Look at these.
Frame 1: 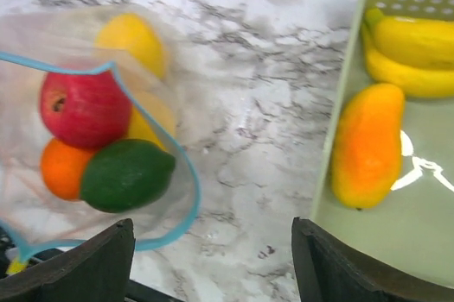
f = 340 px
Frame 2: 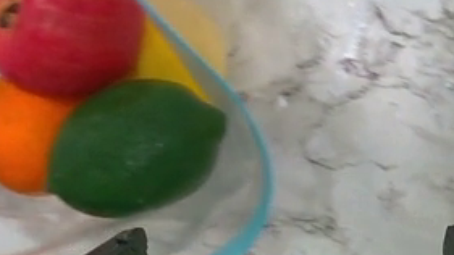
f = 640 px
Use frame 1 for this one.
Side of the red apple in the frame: left.
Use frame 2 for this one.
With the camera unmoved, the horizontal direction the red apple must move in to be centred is right.
